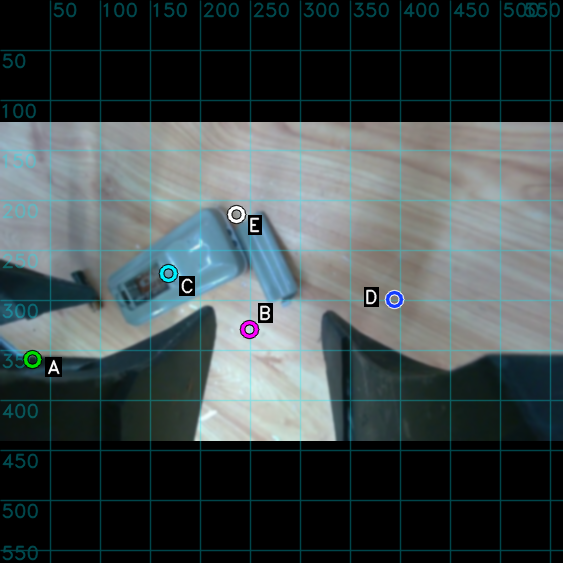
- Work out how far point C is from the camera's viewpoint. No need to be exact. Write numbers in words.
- eight inches
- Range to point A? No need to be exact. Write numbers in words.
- seven inches
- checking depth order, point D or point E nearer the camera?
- point D
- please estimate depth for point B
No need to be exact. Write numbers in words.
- eight inches
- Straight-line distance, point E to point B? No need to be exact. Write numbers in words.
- three inches
